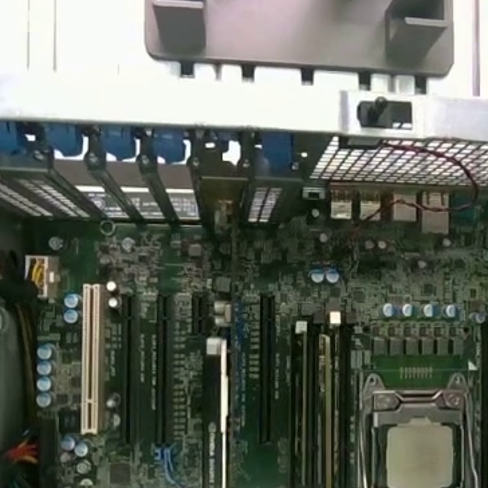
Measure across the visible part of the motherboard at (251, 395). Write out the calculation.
True size ≈ 27.1 cm
Endpoints: (42, 416), (481, 372)
Size in pixels = √((481 − 42)² + (416 − 372)²) = 441 px
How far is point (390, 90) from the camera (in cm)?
36.4
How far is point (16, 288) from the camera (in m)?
0.257
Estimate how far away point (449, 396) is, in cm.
33.7
